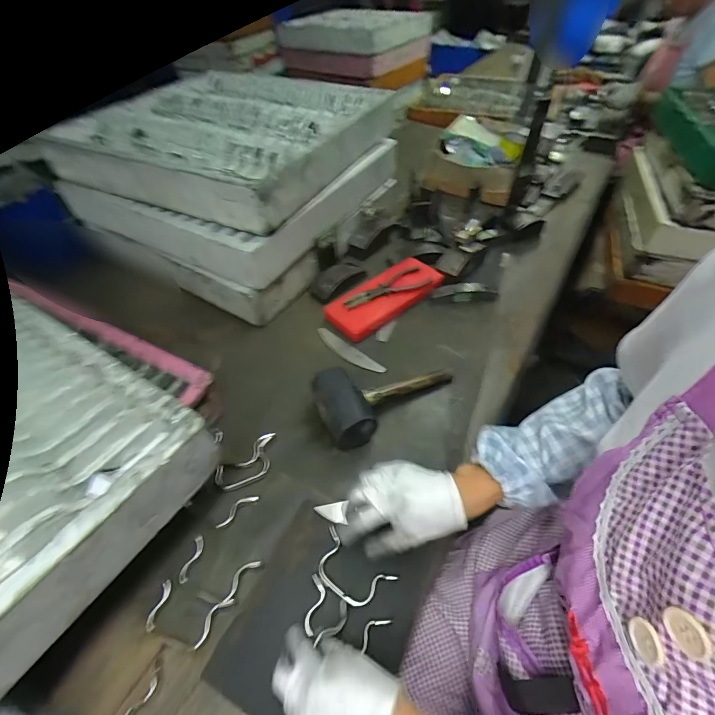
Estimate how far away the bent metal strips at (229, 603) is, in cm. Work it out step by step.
Endpoints: (257, 560), (192, 649)
Physical span ≈ 12.6 cm
Span in pixels = √((257 - 192)² + (649 - 560)²) = 110 px
Focal length ≈ 370 px
Depth = focal length × physical span / span in pixels = 370 × 12.6 / 110 = 42.4 cm
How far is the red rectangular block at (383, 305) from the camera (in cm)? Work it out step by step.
Endpoints: (335, 329), (431, 267)
Physical span ≈ 23.7 cm
Span in pixels = √((431 - 335)² + (329 - 267)²) = 114 px
Depth = focal length × physical span / span in pixels = 370 × 23.7 / 114 = 76.9 cm
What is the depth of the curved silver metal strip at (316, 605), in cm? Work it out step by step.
Endpoints: (318, 574), (307, 635)
Physical span ≈ 6.9 cm
Span in pixels = √((318 - 307)² + (635 - 574)²) = 62 px
Depth = focal length × physical span / span in pixels = 370 × 6.9 / 62 = 41.2 cm
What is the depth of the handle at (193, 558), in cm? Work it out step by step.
Endpoints: (202, 535), (180, 584)
Physical span ≈ 6.6 cm
Span in pixels = √((202 - 180)² + (584 - 535)²) = 54 px
Depth = focal length × physical span / span in pixels = 370 × 6.6 / 54 = 45.2 cm
